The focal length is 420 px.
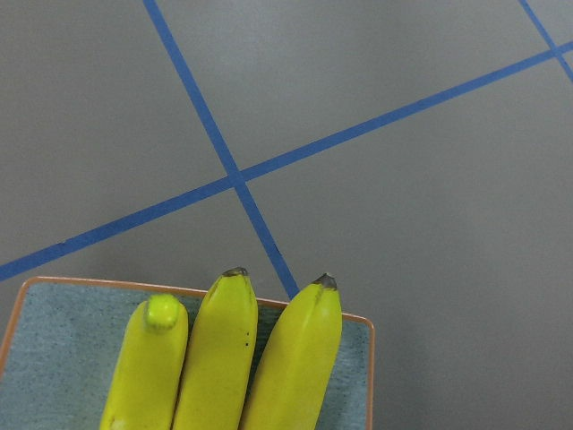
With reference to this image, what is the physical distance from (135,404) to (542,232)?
38.0 cm

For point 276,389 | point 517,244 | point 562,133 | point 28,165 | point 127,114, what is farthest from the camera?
point 562,133

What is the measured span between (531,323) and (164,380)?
323 mm

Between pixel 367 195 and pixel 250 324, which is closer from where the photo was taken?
pixel 250 324

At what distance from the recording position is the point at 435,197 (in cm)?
37.7

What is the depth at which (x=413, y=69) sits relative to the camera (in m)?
0.41

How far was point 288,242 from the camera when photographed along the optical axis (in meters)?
0.33

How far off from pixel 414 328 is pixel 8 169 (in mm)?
330

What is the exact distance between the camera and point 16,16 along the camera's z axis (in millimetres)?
323

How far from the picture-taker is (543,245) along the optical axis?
39.3 cm

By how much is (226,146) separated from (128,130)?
0.08 meters

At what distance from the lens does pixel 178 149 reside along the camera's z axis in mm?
329

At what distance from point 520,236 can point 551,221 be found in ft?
0.14

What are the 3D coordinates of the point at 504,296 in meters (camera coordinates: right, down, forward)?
(0.193, 0.071, 0.368)

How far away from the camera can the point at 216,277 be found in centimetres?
31.1

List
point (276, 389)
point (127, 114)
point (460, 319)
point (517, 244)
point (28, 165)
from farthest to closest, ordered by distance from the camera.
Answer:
point (517, 244)
point (460, 319)
point (127, 114)
point (28, 165)
point (276, 389)

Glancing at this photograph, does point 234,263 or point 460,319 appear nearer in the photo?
point 234,263

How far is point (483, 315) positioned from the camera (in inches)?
14.11

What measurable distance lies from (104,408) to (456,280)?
0.939ft

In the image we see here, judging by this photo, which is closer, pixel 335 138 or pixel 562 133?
pixel 335 138

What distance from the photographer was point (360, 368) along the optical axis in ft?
0.85

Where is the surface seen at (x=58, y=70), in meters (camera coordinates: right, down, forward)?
(-0.177, -0.113, 0.321)

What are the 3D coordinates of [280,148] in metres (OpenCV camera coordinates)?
(-0.005, -0.058, 0.351)
